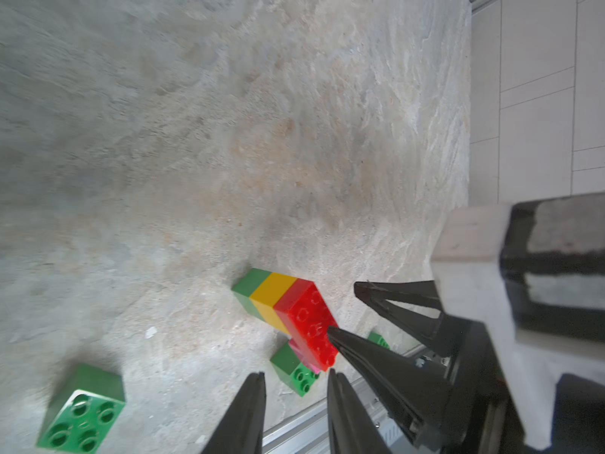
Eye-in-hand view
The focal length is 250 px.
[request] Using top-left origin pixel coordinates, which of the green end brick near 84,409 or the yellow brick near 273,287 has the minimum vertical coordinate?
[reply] the yellow brick
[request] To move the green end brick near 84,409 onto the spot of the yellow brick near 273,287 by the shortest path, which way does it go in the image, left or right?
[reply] right
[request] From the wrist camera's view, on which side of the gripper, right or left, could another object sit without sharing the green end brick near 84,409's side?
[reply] right
